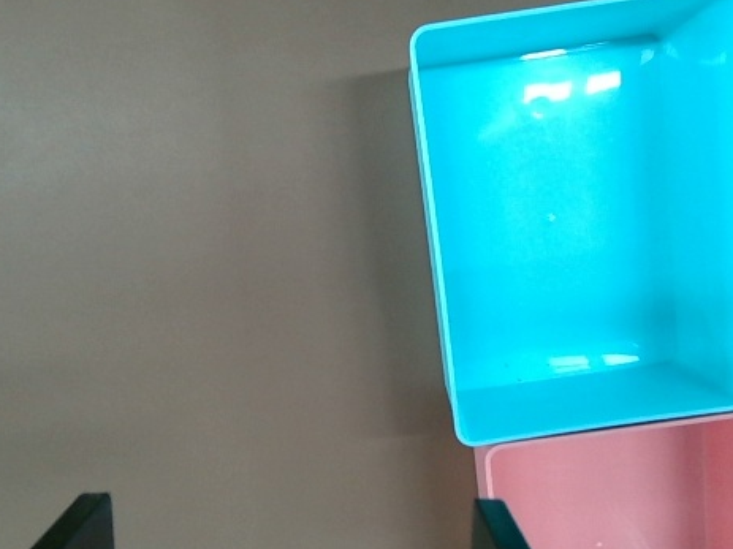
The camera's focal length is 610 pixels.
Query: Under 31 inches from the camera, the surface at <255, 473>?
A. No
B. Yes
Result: B. Yes
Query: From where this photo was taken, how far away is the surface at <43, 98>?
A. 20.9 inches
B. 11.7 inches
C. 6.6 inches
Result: A. 20.9 inches
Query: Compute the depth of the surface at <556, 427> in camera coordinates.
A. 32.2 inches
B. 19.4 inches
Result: B. 19.4 inches
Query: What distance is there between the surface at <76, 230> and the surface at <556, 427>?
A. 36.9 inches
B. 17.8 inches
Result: B. 17.8 inches
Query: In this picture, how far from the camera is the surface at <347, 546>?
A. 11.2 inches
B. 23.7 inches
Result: B. 23.7 inches
